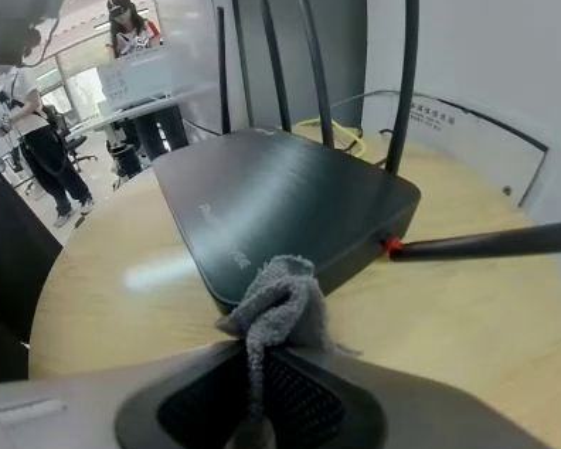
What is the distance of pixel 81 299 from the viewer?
5.42 inches

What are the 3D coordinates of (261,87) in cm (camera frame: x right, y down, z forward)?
(-3.8, -32.3, 45.7)

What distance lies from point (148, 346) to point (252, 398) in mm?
80

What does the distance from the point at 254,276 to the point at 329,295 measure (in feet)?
0.21

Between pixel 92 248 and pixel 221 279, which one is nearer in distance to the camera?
pixel 221 279

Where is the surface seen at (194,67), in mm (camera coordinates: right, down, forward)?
(-221, -436, 487)

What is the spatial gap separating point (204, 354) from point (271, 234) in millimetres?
75

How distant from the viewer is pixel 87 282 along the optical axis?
5.98 inches

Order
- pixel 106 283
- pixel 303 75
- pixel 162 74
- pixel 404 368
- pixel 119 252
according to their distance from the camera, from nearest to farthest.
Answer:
1. pixel 404 368
2. pixel 106 283
3. pixel 119 252
4. pixel 303 75
5. pixel 162 74

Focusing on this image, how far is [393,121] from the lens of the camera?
1.425 feet

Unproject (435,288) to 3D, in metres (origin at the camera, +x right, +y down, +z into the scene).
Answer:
(0.117, 0.046, 0.141)

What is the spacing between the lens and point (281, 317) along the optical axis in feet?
0.33

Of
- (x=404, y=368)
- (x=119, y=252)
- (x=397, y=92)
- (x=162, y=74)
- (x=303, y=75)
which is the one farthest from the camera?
(x=162, y=74)

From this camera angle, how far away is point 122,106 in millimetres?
848

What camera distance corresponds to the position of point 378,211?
141 mm

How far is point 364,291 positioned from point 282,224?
0.07 m

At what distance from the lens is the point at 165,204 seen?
239 mm

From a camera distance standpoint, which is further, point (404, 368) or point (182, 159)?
point (182, 159)

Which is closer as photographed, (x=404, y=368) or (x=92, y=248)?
(x=404, y=368)

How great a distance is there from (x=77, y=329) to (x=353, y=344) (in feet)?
0.69

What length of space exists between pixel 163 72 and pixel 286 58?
757 millimetres

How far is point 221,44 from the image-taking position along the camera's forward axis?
0.761ft

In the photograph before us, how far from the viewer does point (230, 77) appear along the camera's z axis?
15.79 inches
